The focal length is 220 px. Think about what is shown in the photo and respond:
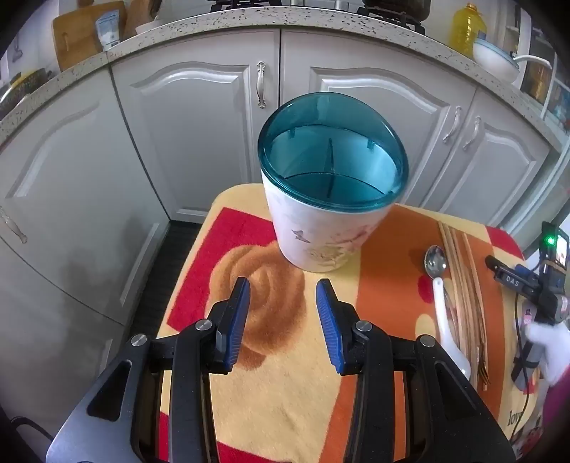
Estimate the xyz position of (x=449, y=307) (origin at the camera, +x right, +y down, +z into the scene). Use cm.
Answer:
(20.0, 8.9, 19.5)

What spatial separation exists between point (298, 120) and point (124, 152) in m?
0.585

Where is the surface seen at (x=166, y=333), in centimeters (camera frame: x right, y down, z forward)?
(-11.5, 10.0, 18.1)

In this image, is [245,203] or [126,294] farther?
[126,294]

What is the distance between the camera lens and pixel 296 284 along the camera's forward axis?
0.219m

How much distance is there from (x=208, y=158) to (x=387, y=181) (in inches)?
20.41

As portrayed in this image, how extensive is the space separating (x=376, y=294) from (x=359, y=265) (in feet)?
0.122

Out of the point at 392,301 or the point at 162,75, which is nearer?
the point at 392,301

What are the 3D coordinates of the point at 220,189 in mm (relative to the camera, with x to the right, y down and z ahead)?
(-191, -135, 659)

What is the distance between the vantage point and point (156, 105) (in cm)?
42.3

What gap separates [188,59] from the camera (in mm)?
328

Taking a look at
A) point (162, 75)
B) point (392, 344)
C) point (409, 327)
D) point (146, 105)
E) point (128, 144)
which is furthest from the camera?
point (128, 144)

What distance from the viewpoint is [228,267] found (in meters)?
0.228

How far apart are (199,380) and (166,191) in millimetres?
778

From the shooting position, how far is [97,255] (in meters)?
0.444

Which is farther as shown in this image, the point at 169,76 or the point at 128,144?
the point at 128,144

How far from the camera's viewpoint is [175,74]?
35.8 cm

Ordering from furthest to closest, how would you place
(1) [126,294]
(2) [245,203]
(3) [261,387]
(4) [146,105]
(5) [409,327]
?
(1) [126,294] > (4) [146,105] > (2) [245,203] > (5) [409,327] > (3) [261,387]

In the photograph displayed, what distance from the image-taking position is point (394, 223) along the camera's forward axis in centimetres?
26.9

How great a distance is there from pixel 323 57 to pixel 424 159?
13.81 inches

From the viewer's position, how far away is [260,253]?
240 millimetres

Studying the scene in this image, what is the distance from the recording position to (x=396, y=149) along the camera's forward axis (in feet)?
0.522

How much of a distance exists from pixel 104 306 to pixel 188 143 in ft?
1.764
